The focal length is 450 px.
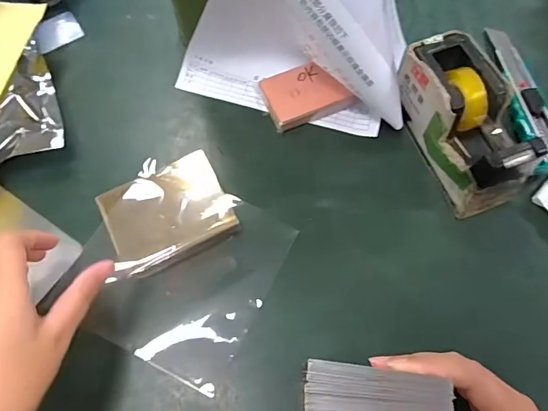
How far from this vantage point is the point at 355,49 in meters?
0.371

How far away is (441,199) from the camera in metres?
0.402

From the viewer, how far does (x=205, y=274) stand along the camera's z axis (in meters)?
0.376

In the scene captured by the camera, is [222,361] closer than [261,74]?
Yes

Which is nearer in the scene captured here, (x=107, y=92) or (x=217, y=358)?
(x=217, y=358)

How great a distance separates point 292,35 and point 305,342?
0.283 meters

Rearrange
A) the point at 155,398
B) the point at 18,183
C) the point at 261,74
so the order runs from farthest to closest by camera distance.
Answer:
the point at 261,74 > the point at 18,183 > the point at 155,398

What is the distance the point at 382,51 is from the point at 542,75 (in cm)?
18.5

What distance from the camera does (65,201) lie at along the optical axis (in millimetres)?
399

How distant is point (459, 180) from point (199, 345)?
0.252 meters

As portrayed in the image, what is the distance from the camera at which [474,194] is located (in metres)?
0.362

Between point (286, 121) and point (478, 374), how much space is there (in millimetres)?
262

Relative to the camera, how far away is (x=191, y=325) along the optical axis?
14.35 inches

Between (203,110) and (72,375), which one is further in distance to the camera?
(203,110)

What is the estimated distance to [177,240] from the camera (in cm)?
37.0

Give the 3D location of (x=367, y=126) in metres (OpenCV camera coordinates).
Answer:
(0.090, -0.076, 0.431)

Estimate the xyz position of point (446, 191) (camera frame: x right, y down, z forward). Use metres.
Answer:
(0.153, -0.012, 0.399)

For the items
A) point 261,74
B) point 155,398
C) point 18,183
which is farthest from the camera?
point 261,74

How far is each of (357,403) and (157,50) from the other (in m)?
0.392

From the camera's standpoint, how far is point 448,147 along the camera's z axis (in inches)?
14.84

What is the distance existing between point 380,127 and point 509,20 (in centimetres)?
20.2

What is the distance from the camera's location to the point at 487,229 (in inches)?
15.05

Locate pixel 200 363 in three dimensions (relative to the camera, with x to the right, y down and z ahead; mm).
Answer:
(-58, 124, 349)
